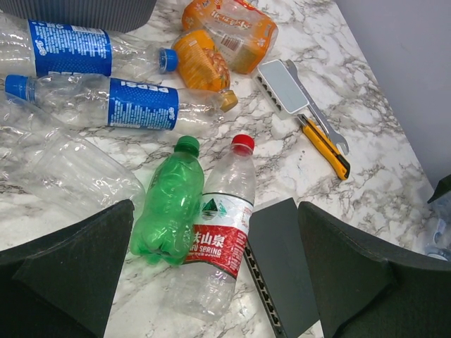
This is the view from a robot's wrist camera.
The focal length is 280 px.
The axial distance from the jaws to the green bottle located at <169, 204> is 7.2 centimetres.
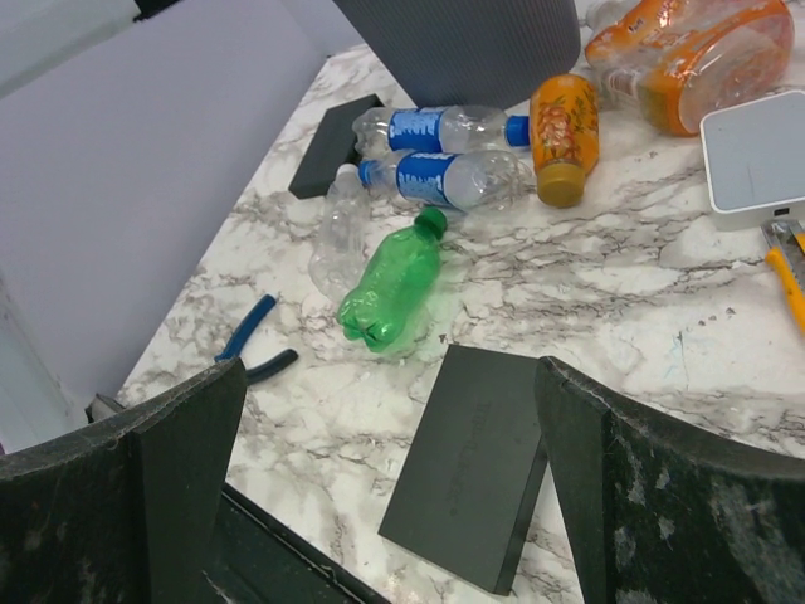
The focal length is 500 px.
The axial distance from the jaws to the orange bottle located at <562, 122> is 30.9 centimetres.
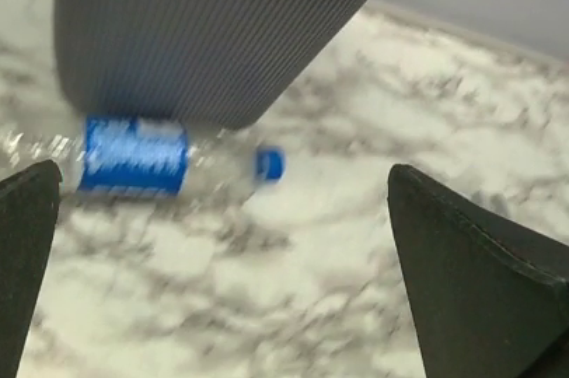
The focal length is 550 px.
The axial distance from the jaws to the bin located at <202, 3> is 18.5 centimetres.
